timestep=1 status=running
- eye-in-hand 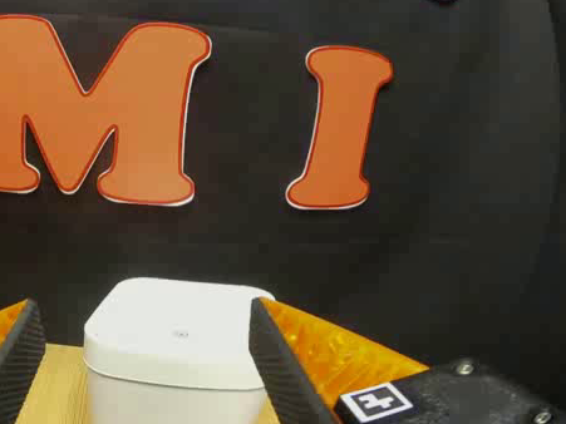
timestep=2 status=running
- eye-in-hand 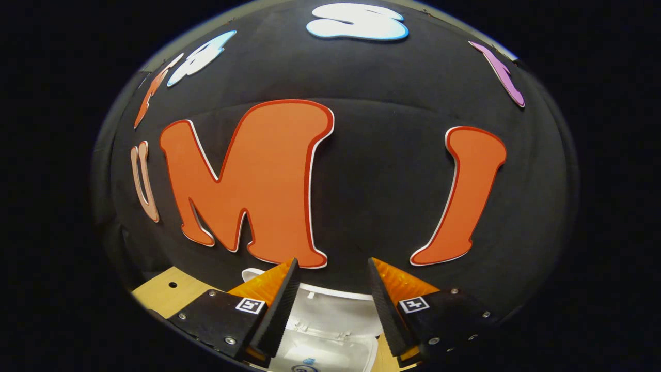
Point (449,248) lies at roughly 22 cm from the camera.
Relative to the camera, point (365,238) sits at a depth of 22 cm.
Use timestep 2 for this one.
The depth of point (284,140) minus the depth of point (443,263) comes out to -6 cm.
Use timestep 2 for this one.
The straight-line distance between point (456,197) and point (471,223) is 8 cm.
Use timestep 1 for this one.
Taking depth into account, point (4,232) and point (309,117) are 50 cm apart.
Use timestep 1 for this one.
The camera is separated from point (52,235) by 51 cm.
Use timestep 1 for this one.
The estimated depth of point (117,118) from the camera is 48 cm.
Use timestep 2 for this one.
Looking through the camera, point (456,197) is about 19 cm away.
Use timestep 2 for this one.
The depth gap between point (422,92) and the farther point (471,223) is 5 cm.
